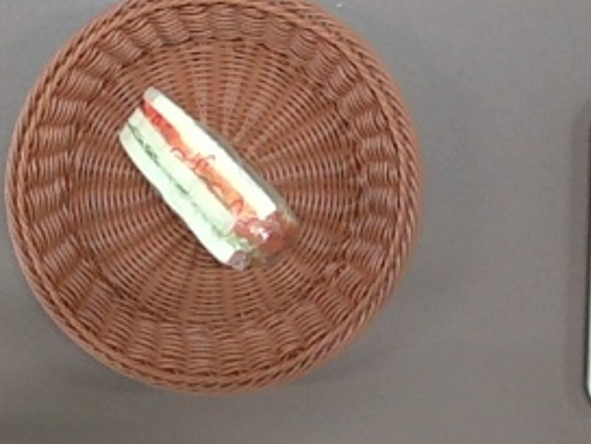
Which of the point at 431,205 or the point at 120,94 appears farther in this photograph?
the point at 431,205

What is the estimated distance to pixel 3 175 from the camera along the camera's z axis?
59.8 cm

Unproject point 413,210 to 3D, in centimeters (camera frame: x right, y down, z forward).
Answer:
(7.8, -0.8, 58.1)

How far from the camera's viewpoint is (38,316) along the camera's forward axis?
618 millimetres

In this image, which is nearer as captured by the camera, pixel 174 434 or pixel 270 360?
pixel 270 360

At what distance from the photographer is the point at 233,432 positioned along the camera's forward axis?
65.0 centimetres

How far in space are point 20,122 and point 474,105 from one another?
0.327 metres

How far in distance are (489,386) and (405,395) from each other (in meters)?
0.066

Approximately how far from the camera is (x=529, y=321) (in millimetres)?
668

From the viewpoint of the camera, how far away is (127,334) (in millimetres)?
588

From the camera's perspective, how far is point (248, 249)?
545 mm

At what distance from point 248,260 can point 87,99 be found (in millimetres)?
157

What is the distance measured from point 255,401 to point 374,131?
22.6 centimetres

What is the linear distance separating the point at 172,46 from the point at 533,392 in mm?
382

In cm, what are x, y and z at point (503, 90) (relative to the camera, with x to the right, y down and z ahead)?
(15.0, -9.7, 63.9)

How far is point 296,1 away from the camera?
56.0cm

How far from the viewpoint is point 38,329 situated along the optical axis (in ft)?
2.033

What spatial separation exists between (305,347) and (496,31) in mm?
267

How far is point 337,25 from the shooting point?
561 mm

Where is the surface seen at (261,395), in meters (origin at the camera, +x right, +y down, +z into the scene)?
(-0.027, 0.133, 0.648)
